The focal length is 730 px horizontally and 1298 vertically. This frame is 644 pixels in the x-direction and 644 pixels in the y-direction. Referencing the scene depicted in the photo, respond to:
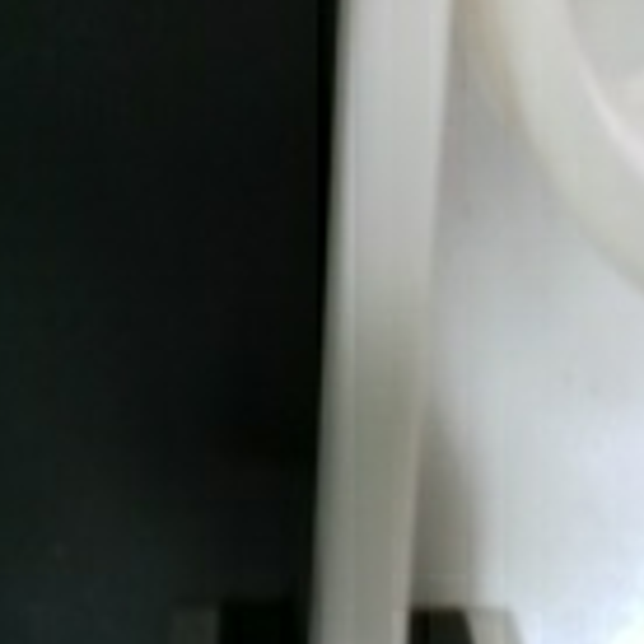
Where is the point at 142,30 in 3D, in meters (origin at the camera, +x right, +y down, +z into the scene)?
(-0.021, -0.019, 0.084)

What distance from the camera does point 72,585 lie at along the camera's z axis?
0.321 ft

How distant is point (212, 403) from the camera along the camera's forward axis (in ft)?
0.30

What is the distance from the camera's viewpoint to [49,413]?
0.09 meters

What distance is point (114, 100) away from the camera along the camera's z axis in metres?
0.09

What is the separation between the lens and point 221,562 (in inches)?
3.85

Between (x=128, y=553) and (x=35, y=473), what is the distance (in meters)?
0.01

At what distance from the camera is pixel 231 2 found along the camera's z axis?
88mm

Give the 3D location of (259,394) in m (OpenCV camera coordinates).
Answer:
(-0.008, 0.005, 0.094)

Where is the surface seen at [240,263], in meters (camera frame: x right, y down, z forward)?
(-0.010, -0.004, 0.091)

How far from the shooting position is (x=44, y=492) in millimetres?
95

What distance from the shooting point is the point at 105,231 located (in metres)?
0.09

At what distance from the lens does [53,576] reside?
0.10 m

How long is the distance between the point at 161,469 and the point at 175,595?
0.034 feet
